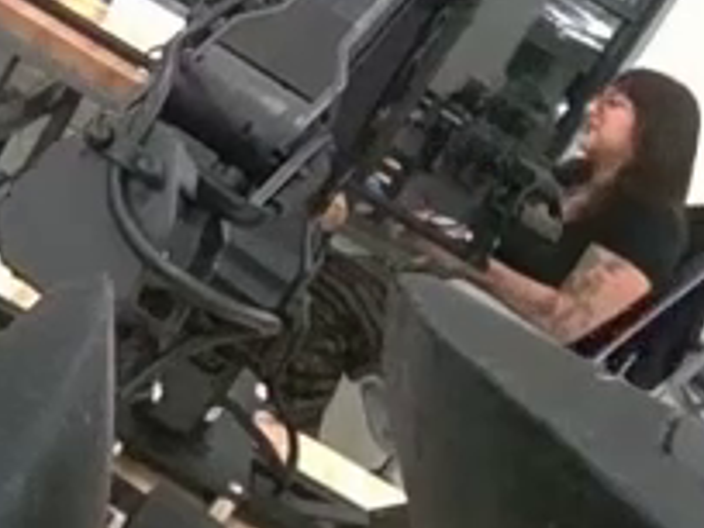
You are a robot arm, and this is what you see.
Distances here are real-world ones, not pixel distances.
distance from point column 15, row 408 to point column 281, row 395 is roughly 69 centimetres
Measured in 3D, the distance from point column 167, row 136 to point column 602, row 450 is 35 centimetres.
Point column 281, row 395 has a depth from the camera of 76 centimetres.
Looking through the camera, point column 81, row 446 is about 8 centimetres away.
The distance of point column 53, row 46 from point column 36, row 53 is about 3 centimetres.
